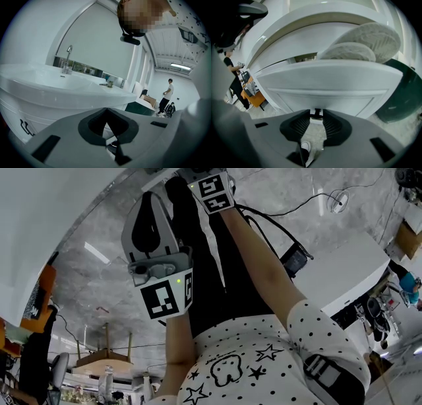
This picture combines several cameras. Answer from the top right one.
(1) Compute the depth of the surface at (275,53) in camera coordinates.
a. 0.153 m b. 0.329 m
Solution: a.
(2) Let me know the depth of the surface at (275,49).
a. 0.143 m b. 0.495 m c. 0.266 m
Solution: a.
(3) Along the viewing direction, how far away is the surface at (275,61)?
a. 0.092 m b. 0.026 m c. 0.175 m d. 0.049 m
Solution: c.
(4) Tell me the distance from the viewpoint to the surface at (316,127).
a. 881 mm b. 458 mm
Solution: b.
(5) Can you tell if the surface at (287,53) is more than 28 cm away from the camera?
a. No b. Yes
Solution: a.
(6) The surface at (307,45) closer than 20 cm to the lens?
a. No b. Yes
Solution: b.
